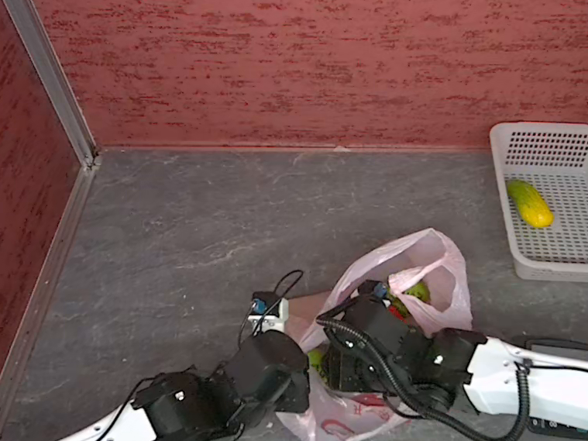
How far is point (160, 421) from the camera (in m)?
0.530
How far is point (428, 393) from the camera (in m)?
0.585
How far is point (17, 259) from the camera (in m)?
1.017
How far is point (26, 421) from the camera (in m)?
0.865
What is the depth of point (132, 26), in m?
1.041
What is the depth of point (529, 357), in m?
0.544
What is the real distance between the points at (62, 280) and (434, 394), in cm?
75.4
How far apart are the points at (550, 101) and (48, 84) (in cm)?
102.1
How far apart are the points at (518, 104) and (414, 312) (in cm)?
60.8
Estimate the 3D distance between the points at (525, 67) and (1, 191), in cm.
98.8
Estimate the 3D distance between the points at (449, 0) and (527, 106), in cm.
32.3
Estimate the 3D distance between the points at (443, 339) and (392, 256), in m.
0.200
